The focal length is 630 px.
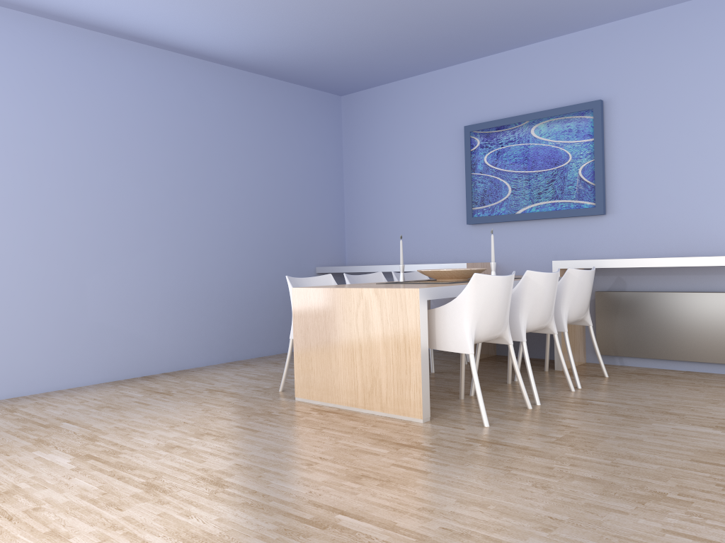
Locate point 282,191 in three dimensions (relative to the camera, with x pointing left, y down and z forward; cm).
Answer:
(79, -79, 619)

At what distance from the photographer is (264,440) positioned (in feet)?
10.2

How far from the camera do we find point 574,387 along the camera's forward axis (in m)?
4.14

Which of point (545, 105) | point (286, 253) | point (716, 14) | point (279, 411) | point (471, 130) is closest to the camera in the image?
point (279, 411)

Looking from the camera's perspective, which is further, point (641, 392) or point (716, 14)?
point (716, 14)

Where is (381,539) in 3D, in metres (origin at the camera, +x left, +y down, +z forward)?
(-0.06, 0.83, 1.94)

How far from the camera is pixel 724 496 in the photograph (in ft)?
7.24

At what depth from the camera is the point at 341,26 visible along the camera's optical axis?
191 inches

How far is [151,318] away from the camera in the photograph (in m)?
5.12

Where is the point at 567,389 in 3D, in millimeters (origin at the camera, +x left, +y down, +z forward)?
(-1338, 769, 4098)

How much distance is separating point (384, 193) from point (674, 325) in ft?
9.96

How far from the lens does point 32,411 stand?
12.8 ft

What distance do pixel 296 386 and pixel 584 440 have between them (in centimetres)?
180

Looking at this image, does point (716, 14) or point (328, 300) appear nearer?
point (328, 300)

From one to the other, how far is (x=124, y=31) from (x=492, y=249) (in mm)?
3254

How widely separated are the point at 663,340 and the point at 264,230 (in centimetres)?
357

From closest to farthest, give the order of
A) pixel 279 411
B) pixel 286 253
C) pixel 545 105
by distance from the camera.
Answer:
pixel 279 411 < pixel 545 105 < pixel 286 253

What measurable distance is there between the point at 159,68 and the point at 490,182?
9.78 feet

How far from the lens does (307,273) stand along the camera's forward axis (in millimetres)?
6436

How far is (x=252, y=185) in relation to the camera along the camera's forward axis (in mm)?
5917

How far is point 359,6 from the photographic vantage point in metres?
4.48

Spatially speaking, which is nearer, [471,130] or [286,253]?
[471,130]

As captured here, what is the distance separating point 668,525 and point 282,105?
5195 mm
